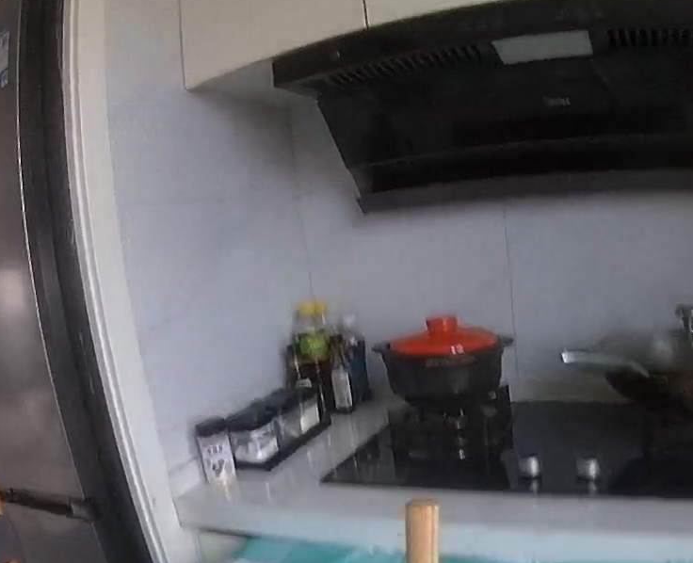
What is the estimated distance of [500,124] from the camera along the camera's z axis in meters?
1.03

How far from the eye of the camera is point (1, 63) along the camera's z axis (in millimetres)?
950

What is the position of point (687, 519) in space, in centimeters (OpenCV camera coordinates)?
(42.9, 27.7, 58.8)

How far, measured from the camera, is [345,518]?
76.2cm

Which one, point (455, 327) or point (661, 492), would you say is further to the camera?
point (455, 327)

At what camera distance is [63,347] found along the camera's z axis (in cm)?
90.7

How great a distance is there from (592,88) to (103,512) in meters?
1.15

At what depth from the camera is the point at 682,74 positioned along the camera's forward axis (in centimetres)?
83.9

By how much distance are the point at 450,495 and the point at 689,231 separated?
2.394ft

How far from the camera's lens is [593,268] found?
1.12 m

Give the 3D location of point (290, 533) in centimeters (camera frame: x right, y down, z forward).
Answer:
(-9.1, 37.3, 81.1)

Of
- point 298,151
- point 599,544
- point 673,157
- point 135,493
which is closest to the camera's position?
point 599,544

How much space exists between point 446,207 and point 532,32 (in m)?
0.51

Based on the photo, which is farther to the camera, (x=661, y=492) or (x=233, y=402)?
(x=233, y=402)

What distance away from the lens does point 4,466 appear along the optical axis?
44.36 inches

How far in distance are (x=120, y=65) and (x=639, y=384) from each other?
0.99m

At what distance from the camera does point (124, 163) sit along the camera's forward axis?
92.2 cm

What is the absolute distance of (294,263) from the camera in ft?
4.47

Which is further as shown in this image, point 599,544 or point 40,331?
point 40,331

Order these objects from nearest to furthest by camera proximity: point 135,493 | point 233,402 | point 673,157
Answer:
point 135,493, point 673,157, point 233,402

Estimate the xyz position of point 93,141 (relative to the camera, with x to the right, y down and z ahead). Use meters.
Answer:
(-0.403, -0.247, 0.859)

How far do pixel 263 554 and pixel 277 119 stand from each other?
3.184ft

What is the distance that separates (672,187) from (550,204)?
0.869 feet
